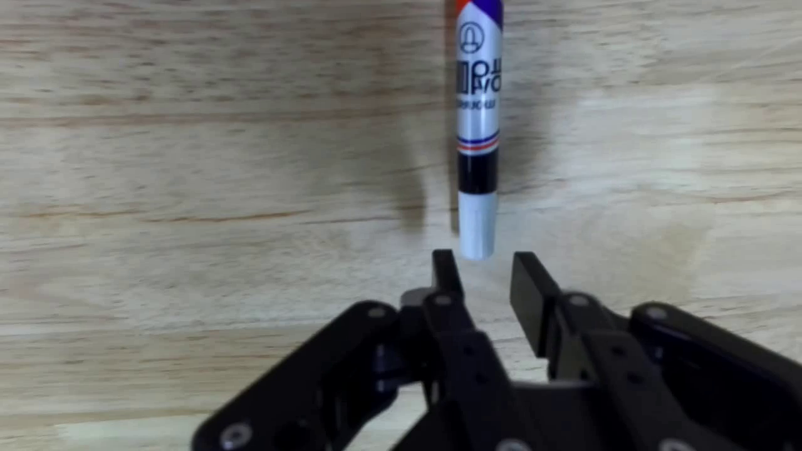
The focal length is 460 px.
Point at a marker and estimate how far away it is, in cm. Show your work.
Pixel: (479, 119)
Edge pixels: (457, 130), (499, 130)
Size in pixels = 499 − 457 = 42 px
Physical size ≈ 1.4 cm
Depth = focal length × physical size / size in pixels = 460 × 1.4 / 42 = 15.3 cm
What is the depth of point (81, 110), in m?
0.164
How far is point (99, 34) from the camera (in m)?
0.154
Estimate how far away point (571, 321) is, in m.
0.119
